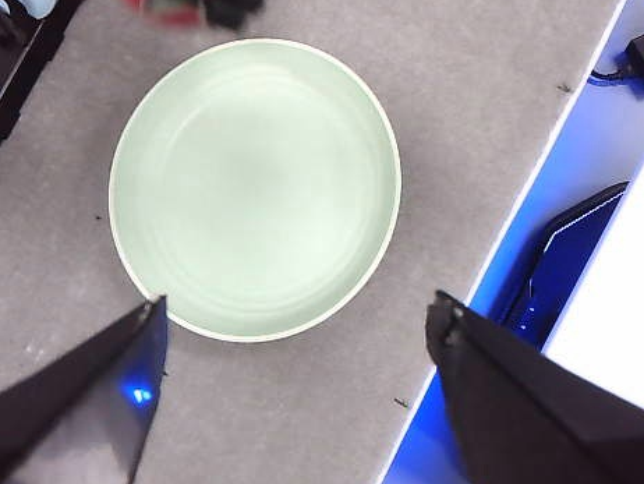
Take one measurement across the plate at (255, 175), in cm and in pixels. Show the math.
Actual span ≈ 19.6 cm
Opposite edges: (150, 93), (361, 285)
Span in pixels = √((361 - 150)² + (285 - 93)²) = 285 px
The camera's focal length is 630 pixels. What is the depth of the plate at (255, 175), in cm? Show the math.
Distance from the camera = focal length × actual span / span in pixels = 630 × 19.6 / 285 = 43.3 cm
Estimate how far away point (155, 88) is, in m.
0.437
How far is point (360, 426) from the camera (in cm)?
39.6
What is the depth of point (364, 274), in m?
0.389
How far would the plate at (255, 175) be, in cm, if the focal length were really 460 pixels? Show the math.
Distance from the camera = focal length × actual span / span in pixels = 460 × 19.6 / 285 = 31.6 cm
